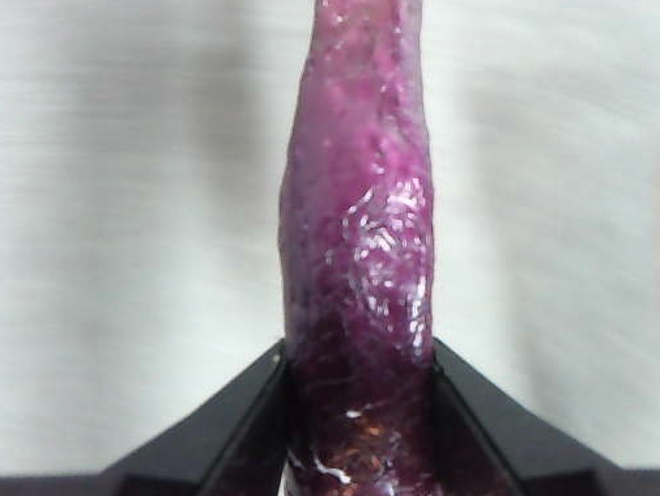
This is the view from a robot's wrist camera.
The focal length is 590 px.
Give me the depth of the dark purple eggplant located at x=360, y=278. 10.6 cm
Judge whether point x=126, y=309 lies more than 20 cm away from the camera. Yes
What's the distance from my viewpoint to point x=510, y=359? 39.8 cm
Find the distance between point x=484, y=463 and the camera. 8.8 cm
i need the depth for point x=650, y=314 43.6 cm
